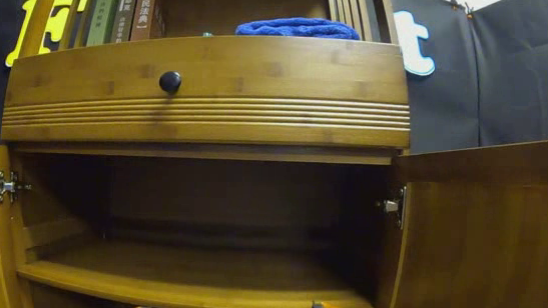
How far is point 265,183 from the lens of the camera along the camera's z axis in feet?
2.44

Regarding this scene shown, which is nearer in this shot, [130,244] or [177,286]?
[177,286]

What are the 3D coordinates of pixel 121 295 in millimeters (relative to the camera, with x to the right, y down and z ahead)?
(-203, 222, 362)

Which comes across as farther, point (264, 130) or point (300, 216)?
point (300, 216)

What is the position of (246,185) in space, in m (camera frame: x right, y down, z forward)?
(-0.062, 0.083, 0.740)

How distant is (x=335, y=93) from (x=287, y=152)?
0.10 metres

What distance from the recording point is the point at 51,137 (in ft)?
1.09

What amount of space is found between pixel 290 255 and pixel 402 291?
0.36 m

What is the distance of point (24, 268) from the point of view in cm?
35.6

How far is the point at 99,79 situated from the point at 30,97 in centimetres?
11.6

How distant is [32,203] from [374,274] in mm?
539

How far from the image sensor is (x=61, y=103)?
1.118ft

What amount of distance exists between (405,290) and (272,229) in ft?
1.47

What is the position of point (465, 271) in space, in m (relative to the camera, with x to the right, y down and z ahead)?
(0.170, 0.111, 0.225)

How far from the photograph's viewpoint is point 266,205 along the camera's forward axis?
2.422 feet

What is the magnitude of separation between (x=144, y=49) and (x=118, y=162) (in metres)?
0.46

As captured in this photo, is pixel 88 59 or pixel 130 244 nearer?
pixel 88 59

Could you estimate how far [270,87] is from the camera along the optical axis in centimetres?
35.7

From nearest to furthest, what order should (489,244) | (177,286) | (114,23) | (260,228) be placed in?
(489,244)
(177,286)
(114,23)
(260,228)

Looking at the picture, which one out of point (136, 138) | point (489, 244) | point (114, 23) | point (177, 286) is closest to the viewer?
point (489, 244)

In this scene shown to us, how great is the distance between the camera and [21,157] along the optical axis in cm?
37.9

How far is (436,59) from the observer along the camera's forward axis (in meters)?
1.00

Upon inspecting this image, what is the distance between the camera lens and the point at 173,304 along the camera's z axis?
0.37 metres
